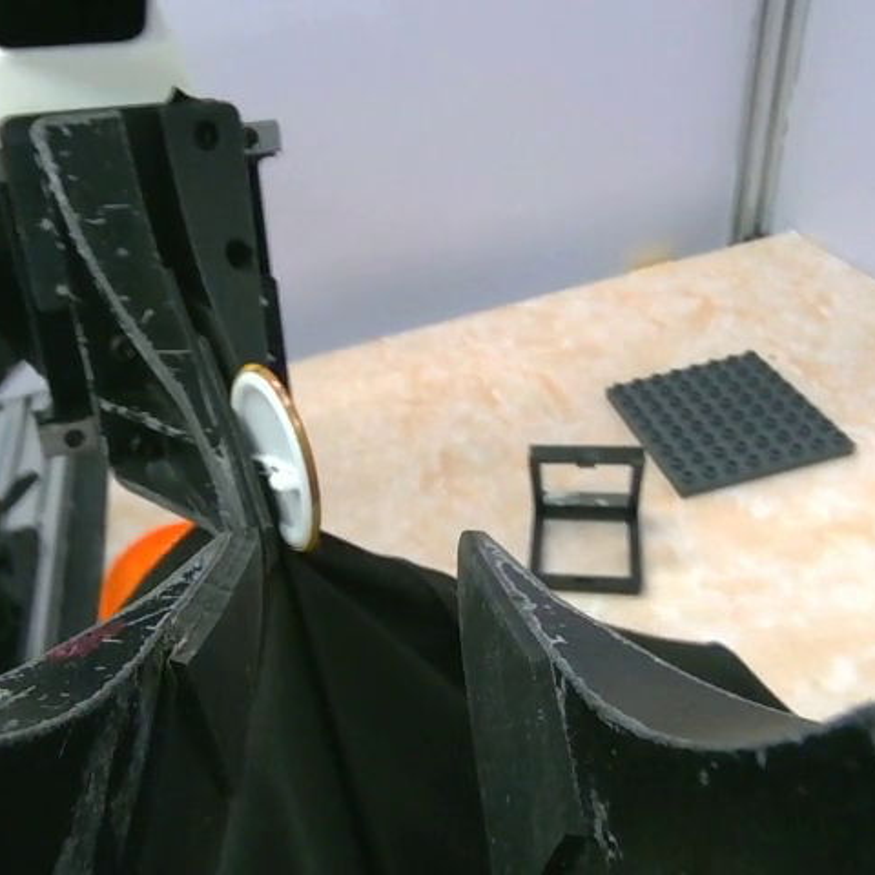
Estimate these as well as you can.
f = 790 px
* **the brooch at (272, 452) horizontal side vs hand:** left
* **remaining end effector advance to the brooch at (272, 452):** 3.3 cm
